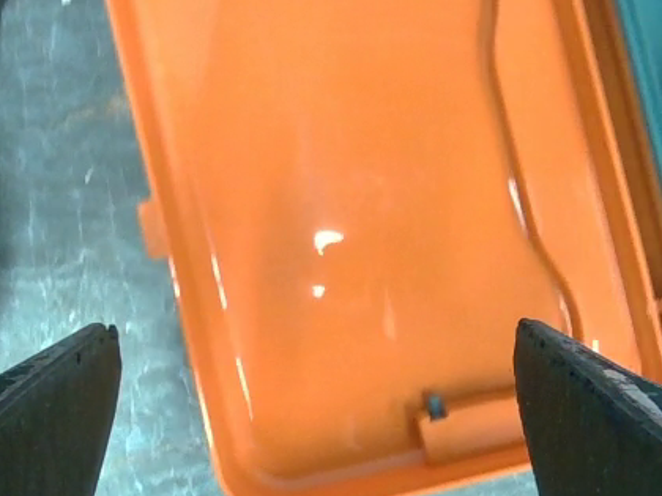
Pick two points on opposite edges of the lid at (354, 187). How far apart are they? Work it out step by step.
True size ≈ 16.2 cm
Opposite edges: (141, 226), (615, 141)
Apparent size = √((615 - 141)² + (226 - 141)²) = 482 px
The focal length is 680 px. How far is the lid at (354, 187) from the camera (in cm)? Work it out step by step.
Depth = focal length × true size / apparent size = 680 × 16.2 / 482 = 22.9 cm
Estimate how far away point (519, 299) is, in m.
0.25
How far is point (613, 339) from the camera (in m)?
0.24
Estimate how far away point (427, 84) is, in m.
0.25
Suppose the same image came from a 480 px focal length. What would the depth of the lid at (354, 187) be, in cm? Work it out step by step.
Depth = focal length × true size / apparent size = 480 × 16.2 / 482 = 16.1 cm
